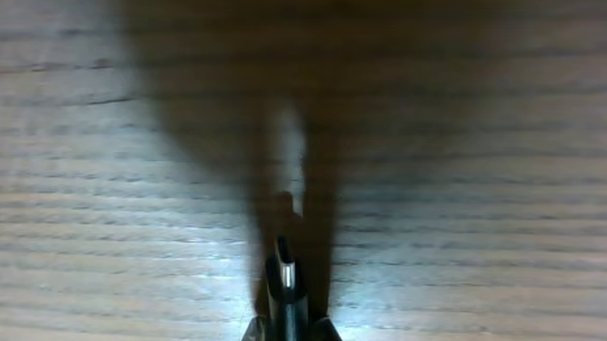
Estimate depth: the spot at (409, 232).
7.3 centimeters.
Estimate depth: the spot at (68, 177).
6.6 centimeters.
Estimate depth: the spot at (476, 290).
8.4 centimeters.
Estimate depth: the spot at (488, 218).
7.1 centimeters.
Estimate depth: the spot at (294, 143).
6.2 centimeters.
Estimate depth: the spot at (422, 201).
6.9 centimeters.
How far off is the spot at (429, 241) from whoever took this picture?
7.4 centimeters.
